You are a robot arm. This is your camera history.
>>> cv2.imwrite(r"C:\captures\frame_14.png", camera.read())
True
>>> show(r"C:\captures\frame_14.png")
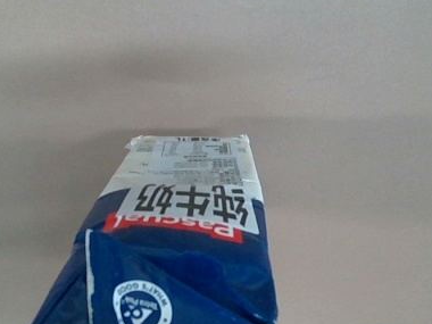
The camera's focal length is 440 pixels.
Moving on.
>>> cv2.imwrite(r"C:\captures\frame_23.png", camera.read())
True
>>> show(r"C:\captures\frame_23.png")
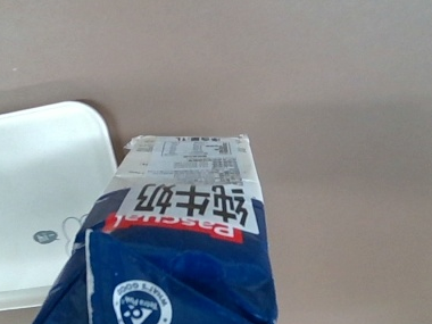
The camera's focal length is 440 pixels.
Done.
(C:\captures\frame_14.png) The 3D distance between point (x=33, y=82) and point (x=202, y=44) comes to 13 centimetres.
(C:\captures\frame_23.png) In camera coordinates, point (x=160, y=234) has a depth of 14 centimetres.
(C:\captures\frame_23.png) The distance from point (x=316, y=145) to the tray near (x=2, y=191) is 33 centimetres.
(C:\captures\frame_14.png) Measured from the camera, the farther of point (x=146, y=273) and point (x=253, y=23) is point (x=253, y=23).
